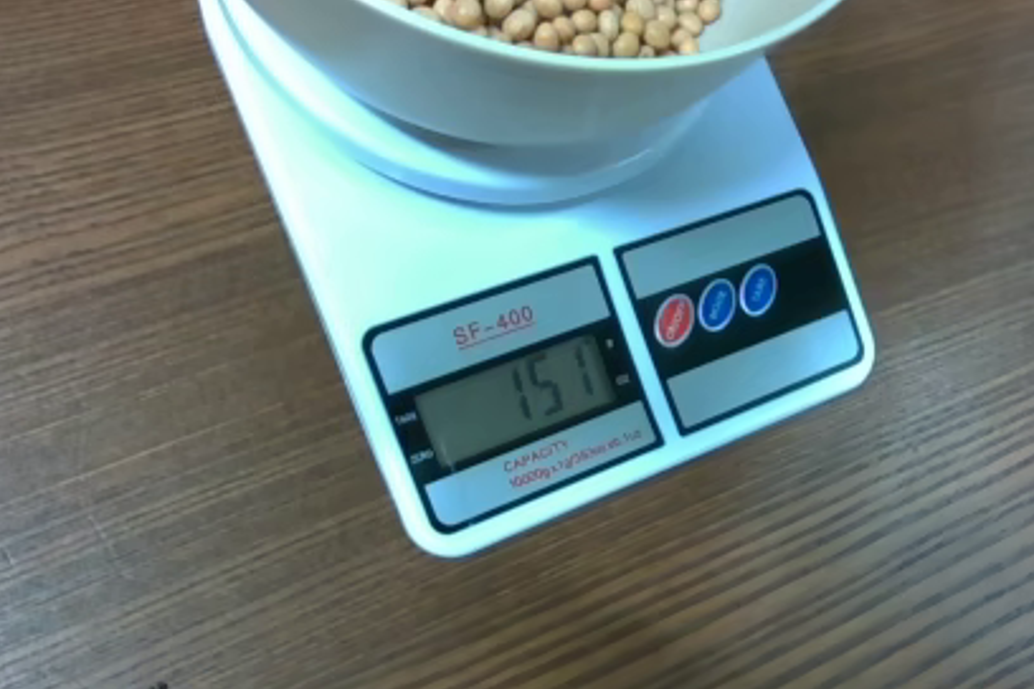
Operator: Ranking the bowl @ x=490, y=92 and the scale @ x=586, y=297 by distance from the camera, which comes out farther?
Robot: scale
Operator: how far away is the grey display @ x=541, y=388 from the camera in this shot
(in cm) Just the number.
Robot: 21.9
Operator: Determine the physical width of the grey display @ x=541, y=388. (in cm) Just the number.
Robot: 2.0
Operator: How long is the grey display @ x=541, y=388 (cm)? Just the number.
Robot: 5.0
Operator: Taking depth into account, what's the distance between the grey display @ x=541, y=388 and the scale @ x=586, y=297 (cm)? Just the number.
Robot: 2.8
